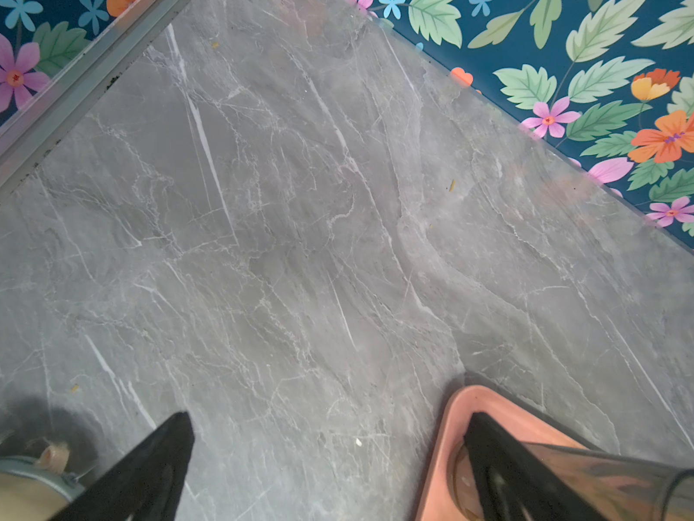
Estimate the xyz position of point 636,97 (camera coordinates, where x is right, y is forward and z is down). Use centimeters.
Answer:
(34.2, 36.0, -18.0)

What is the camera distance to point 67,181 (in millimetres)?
208

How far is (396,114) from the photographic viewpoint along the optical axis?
1.094 feet

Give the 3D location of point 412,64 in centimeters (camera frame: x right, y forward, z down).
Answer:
(8.1, 36.7, -22.8)

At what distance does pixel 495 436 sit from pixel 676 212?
576mm

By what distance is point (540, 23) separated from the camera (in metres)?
0.336

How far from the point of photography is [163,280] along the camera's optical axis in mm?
211

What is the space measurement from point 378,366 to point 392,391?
0.075 ft

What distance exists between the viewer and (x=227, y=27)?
0.948 feet

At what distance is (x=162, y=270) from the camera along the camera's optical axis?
21.3 centimetres

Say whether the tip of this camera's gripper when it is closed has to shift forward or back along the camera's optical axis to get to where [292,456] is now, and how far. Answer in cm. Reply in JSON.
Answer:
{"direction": "forward", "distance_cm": 11.4}

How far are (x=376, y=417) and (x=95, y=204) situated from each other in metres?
0.264

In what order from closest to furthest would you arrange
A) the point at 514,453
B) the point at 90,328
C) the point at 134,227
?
the point at 514,453 < the point at 90,328 < the point at 134,227

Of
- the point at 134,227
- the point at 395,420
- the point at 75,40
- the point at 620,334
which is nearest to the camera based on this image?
the point at 134,227

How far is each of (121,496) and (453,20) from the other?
46.6 cm

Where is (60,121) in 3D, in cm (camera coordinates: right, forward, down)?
(-22.5, 22.1, -10.2)

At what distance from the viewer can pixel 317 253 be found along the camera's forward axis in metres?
0.257

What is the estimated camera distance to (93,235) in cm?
20.4

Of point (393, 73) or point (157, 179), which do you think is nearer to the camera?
point (157, 179)

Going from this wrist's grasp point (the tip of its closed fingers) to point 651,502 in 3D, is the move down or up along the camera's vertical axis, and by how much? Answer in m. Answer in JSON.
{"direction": "down", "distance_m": 0.047}

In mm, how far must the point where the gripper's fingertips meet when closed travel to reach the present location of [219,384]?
145

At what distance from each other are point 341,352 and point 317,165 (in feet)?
0.535

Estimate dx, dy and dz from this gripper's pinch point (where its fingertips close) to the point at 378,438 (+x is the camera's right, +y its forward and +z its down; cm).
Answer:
(2.8, 13.8, 8.2)

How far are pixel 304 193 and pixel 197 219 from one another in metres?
0.093

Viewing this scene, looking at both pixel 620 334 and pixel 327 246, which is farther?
pixel 620 334

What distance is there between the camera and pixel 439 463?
0.782 feet

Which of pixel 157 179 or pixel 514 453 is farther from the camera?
pixel 157 179
